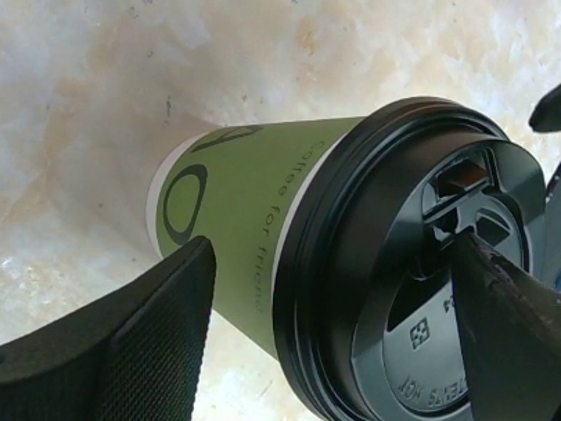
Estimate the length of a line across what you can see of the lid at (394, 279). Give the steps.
Real size ≈ 8.3 cm
Opposite edges: (330, 419), (472, 112)
Size in pixels = sqrt((472 - 330)^2 + (419 - 112)^2) = 338 px
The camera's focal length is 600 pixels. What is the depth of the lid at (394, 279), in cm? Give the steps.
Depth = focal length * real size / size in pixels = 600 * 8.3 / 338 = 14.7 cm
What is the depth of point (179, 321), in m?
0.11
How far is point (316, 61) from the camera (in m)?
0.27
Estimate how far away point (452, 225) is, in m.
0.14
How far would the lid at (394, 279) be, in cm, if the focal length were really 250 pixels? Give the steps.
Depth = focal length * real size / size in pixels = 250 * 8.3 / 338 = 6.1 cm
